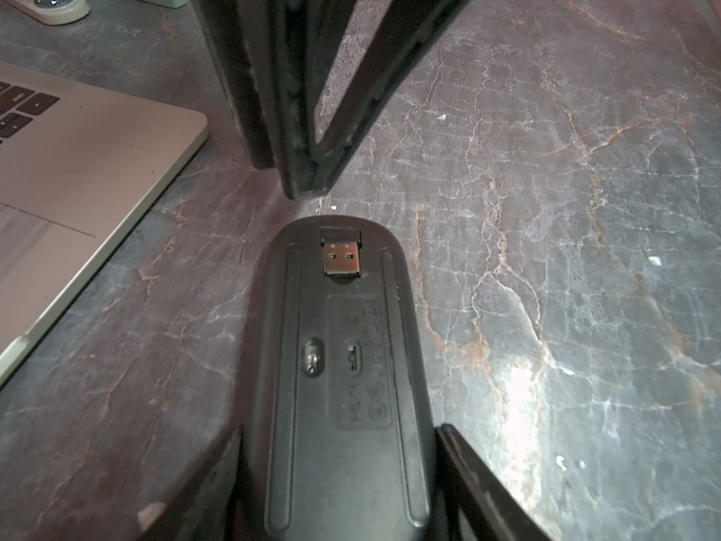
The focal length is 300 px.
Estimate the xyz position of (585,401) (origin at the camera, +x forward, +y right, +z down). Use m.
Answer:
(0.114, 0.079, 0.043)

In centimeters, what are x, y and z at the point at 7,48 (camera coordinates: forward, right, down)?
(20.4, -25.8, -15.2)

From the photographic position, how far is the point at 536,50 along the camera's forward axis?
0.773ft

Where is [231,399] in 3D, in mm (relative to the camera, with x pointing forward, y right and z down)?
(105, -46, 43)

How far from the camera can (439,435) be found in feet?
0.287

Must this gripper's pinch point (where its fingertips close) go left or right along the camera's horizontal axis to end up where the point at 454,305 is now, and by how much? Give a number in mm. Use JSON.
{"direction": "right", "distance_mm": 44}

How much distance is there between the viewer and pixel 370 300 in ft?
0.325

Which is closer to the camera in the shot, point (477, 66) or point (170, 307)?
point (170, 307)

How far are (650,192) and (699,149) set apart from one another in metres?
0.054

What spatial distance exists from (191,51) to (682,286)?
1.031ft

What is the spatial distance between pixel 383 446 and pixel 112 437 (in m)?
0.090

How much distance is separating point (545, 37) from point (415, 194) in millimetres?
200

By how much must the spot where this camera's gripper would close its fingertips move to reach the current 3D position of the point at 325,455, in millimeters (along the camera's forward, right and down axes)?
(-21, -3, -7)

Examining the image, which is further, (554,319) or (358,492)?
(554,319)

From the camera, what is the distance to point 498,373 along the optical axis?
4.57 inches

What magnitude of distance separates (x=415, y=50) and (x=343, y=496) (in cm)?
10.0

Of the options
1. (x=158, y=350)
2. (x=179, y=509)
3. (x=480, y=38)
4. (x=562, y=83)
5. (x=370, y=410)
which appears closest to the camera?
(x=179, y=509)

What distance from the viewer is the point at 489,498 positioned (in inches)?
2.64

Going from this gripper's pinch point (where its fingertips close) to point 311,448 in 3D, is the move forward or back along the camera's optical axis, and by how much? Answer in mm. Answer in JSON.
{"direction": "back", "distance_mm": 21}

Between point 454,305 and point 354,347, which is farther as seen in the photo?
point 454,305

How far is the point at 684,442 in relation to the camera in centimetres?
10.9

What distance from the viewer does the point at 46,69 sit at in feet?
0.639

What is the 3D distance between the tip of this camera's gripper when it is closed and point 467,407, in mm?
45

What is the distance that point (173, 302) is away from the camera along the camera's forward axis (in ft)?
0.394

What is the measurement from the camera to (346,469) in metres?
0.074

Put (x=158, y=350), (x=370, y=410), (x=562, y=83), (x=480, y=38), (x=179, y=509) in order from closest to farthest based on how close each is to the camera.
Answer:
(x=179, y=509)
(x=370, y=410)
(x=158, y=350)
(x=562, y=83)
(x=480, y=38)

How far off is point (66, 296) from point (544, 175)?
0.748ft
